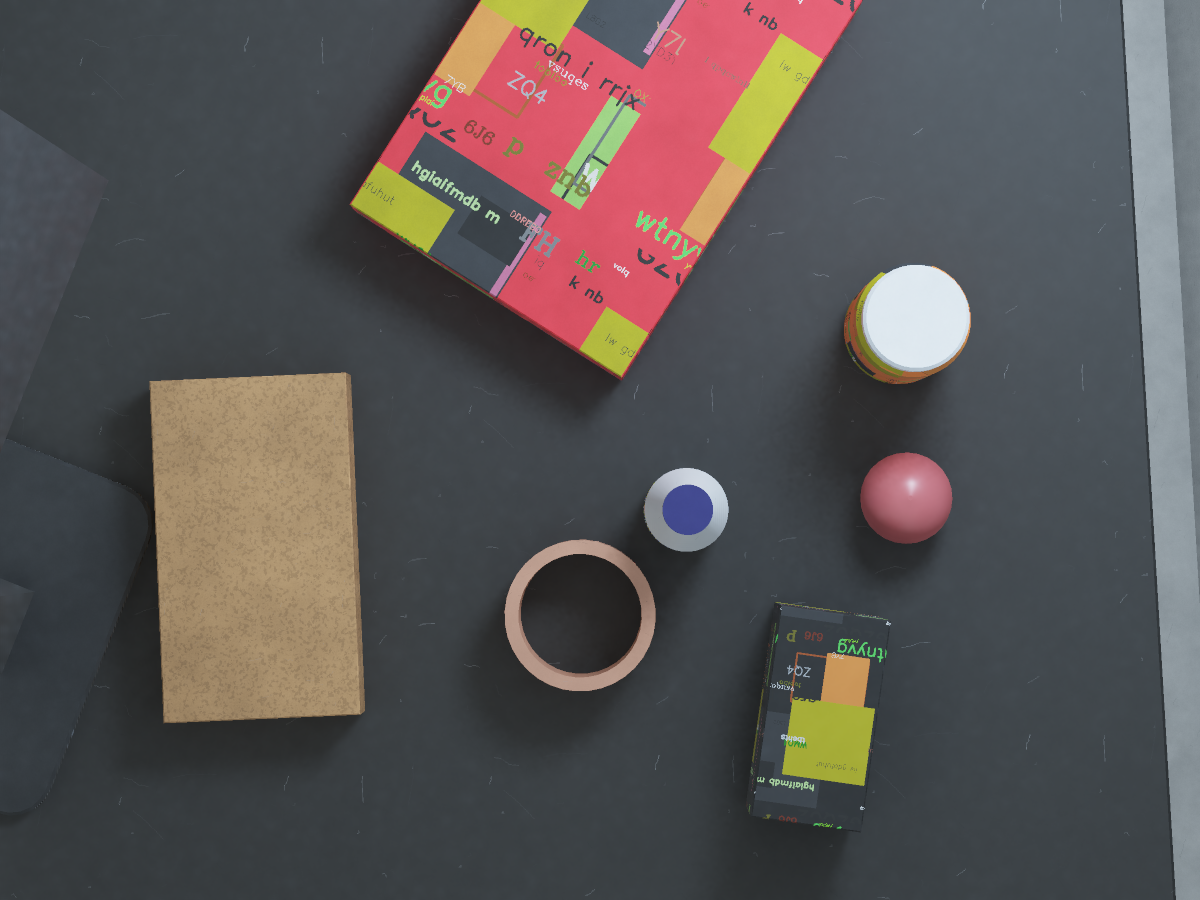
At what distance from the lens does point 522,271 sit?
1.967 meters

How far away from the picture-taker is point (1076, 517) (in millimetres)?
2015

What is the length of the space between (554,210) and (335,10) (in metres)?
0.199

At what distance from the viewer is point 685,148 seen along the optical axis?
6.457ft

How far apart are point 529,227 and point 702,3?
0.572 ft

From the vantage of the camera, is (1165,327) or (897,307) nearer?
(897,307)

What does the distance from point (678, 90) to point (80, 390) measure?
422 mm

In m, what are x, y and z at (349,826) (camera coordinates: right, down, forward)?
(-0.158, 0.237, 2.014)

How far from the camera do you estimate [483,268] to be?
1967 millimetres

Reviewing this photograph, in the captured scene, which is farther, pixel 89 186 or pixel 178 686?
pixel 178 686

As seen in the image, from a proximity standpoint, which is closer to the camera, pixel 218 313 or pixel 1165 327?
pixel 218 313

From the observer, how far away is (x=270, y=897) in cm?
201.3

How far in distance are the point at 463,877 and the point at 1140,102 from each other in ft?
3.518

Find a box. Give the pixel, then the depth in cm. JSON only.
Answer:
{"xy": [817, 717], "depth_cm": 193.6}

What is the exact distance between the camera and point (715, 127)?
196.8cm

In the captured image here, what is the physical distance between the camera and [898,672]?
201.4cm

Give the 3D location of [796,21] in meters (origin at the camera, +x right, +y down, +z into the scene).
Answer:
(0.121, -0.264, 1.969)

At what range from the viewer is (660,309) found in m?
1.966
